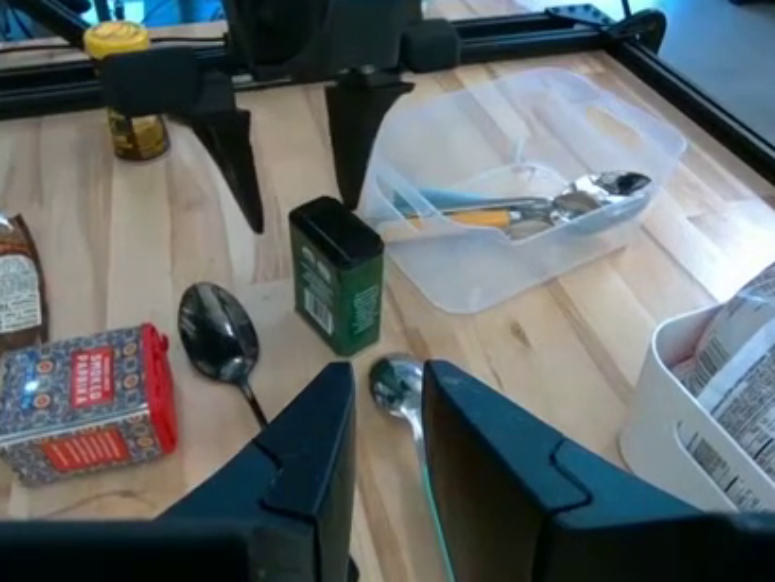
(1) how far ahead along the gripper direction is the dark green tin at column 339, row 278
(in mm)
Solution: 219 mm
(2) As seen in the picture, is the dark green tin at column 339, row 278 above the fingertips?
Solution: yes
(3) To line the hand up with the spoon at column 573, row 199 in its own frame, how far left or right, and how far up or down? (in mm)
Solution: 157 mm to the right; 38 mm down
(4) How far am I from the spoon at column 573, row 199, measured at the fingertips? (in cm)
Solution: 38.0 cm
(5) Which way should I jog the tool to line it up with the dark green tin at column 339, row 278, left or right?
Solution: left
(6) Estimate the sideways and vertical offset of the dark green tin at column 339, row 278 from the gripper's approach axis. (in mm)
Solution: 12 mm to the left; 55 mm down
